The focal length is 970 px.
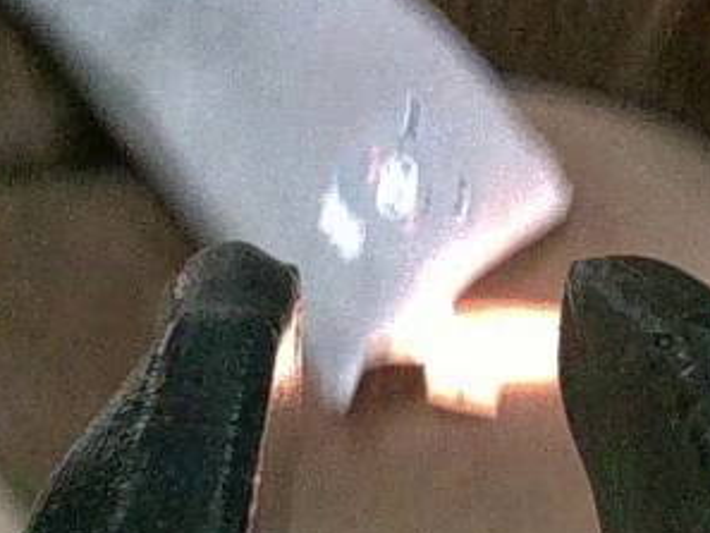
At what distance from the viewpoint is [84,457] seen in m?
0.07

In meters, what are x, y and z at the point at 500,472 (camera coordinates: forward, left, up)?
(0.578, -0.085, -0.121)

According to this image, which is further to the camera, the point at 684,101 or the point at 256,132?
the point at 684,101

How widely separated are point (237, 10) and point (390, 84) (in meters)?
0.10

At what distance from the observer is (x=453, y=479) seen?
57.5 cm

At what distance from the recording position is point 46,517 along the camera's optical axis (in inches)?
2.49

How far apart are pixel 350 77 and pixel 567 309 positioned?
0.47 metres

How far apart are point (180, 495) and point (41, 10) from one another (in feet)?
1.84

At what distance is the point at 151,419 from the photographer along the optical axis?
0.07m

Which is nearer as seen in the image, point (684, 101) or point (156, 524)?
point (156, 524)

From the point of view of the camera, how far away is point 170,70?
0.56 m

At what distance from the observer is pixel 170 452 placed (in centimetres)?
6.5

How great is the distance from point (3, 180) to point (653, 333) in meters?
0.73

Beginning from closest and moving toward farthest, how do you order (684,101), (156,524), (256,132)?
(156,524)
(256,132)
(684,101)

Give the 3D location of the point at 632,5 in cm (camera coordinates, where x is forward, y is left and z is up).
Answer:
(82.7, -24.0, 22.6)

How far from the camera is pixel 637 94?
34.45 inches

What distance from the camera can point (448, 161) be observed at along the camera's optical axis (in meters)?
0.57

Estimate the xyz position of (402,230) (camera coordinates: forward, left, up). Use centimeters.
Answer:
(54.3, -2.6, 2.0)

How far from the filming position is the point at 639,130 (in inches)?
34.02

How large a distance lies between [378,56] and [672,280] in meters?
0.50

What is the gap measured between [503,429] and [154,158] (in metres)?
0.27

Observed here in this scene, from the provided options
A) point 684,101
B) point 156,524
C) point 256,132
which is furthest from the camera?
point 684,101
